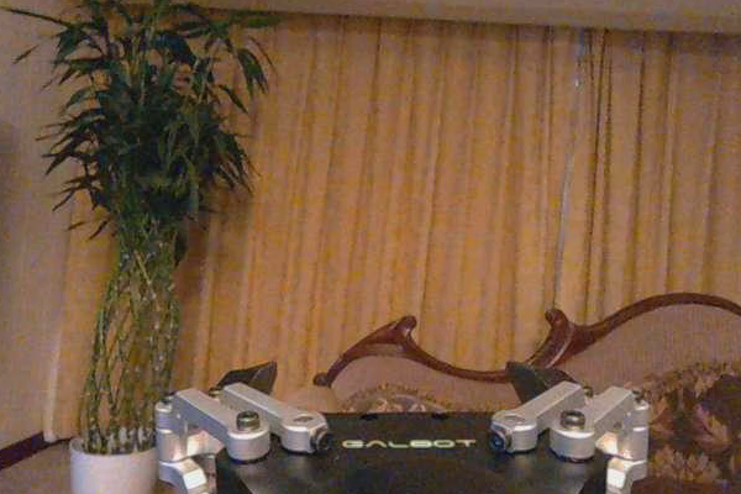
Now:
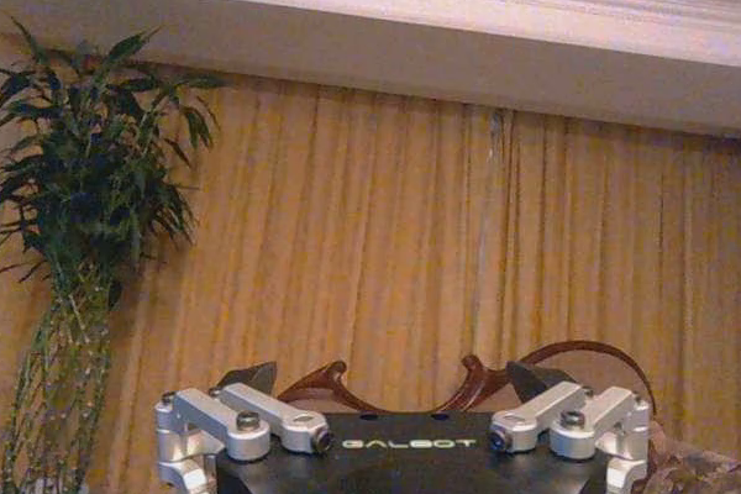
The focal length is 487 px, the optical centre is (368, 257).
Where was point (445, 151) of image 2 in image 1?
[523, 82]
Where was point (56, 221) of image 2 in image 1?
[116, 176]
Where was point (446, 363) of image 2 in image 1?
[526, 317]
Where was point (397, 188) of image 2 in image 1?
[468, 127]
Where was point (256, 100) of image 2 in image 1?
[314, 39]
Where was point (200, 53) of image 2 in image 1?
out of view
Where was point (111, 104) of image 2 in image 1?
[164, 51]
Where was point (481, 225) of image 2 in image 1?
[565, 164]
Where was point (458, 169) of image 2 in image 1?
[539, 102]
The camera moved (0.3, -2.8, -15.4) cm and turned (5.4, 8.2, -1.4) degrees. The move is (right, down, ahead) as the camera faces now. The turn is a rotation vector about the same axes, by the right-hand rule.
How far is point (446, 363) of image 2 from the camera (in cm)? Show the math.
In image 1: (526, 317)
Lens distortion: small
With the camera's turn undone = (526, 317) rotated by (-5.4, -8.2, 1.4) degrees = (452, 364)
Parallax in x = 452 - 446 = 6 px, too small to triangulate
Estimated depth ≈ 254.1 cm
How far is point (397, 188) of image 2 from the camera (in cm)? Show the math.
In image 1: (468, 127)
Lens distortion: small
With the camera's turn undone = (468, 127) rotated by (-5.4, -8.2, 1.4) degrees = (398, 179)
Parallax in y = 179 - 188 = -9 px, too small to triangulate
Estimated depth ≈ 266.4 cm
